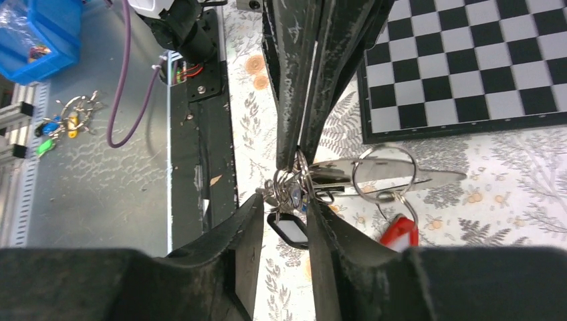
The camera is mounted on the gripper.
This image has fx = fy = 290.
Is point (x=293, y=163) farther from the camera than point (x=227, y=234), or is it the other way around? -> point (x=293, y=163)
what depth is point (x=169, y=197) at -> 0.496 m
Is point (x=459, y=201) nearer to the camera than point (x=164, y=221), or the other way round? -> point (x=459, y=201)
